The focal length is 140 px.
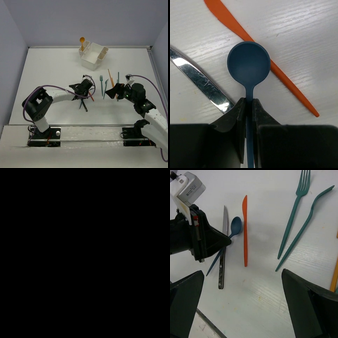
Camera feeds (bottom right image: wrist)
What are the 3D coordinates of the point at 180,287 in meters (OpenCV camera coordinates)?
(-0.052, 0.024, 0.096)

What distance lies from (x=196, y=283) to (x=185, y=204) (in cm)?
14.0

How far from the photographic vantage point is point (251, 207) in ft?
1.121

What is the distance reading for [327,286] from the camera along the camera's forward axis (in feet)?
0.734

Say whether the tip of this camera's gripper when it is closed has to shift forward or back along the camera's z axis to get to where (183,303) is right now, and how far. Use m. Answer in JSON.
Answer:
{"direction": "back", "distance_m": 0.050}

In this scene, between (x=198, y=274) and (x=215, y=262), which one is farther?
(x=215, y=262)

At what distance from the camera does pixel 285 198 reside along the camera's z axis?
0.966 ft

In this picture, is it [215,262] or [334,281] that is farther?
[215,262]

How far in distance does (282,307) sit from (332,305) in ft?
0.681

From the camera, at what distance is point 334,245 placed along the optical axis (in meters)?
0.228

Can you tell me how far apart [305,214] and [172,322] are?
0.261m

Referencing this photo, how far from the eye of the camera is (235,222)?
1.119 ft

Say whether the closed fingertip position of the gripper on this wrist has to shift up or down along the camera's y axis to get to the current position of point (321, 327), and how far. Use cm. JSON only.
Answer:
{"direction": "down", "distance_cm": 1.8}

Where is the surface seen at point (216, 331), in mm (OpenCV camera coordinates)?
(-92, 191, 333)

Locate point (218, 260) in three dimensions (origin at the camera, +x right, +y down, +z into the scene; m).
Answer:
(-0.098, 0.018, 0.373)

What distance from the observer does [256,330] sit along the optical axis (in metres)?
0.275

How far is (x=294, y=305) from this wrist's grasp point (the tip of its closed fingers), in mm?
61

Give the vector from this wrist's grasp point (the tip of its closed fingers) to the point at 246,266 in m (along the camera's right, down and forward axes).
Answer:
(-0.005, 0.009, 0.167)

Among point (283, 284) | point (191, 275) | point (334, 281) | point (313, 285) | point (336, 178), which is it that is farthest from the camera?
point (336, 178)

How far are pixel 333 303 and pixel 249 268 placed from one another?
0.255 metres

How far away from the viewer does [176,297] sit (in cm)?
8.9

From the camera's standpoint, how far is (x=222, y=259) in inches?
14.10

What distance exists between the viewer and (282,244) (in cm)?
27.5

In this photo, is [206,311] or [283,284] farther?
[206,311]

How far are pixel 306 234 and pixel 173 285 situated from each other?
0.229 meters

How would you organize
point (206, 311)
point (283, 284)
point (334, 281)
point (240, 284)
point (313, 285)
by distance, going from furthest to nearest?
point (206, 311) > point (240, 284) > point (334, 281) > point (283, 284) > point (313, 285)

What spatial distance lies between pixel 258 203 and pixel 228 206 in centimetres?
10.3
